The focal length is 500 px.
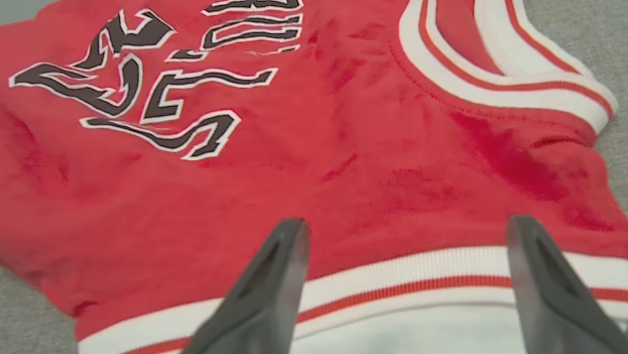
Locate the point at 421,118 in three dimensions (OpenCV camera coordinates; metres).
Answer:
(0.039, -0.021, 0.177)

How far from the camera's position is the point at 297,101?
213 mm

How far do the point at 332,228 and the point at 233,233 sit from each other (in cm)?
3.5

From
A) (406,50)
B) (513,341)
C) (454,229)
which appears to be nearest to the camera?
(513,341)

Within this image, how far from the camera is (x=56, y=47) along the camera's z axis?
323 mm

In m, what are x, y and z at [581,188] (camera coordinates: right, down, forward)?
(0.078, 0.003, 0.136)

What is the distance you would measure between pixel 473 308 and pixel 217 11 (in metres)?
0.240

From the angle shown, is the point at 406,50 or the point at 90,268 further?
the point at 406,50

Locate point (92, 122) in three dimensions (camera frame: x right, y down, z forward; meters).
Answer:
(-0.096, -0.024, 0.234)

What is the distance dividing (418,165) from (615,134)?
6.9 centimetres

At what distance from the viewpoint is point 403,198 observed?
0.158 meters

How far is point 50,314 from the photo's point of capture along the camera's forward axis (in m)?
0.192

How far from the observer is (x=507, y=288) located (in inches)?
4.82

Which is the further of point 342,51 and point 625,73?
point 342,51

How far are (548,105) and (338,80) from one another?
88 mm

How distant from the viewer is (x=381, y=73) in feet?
0.655

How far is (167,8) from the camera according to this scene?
0.311m

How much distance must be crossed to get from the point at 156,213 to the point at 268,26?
5.35 inches

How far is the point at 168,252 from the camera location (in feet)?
0.562

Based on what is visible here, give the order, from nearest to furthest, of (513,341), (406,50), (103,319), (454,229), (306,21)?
(513,341) → (454,229) → (103,319) → (406,50) → (306,21)

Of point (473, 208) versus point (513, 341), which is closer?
point (513, 341)

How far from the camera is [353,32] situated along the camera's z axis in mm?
229

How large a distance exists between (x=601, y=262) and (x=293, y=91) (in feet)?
0.461
